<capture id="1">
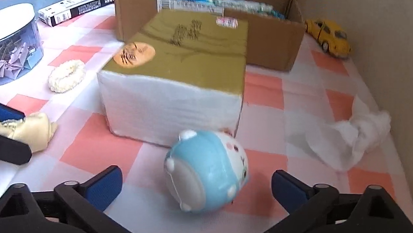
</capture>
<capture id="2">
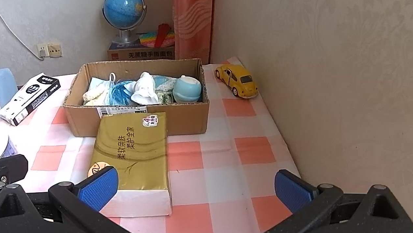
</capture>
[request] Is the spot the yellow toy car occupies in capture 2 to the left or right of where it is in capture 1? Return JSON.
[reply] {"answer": "left"}
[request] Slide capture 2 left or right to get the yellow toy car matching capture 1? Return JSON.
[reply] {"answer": "right"}
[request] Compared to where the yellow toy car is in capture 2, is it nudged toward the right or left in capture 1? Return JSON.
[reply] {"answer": "right"}
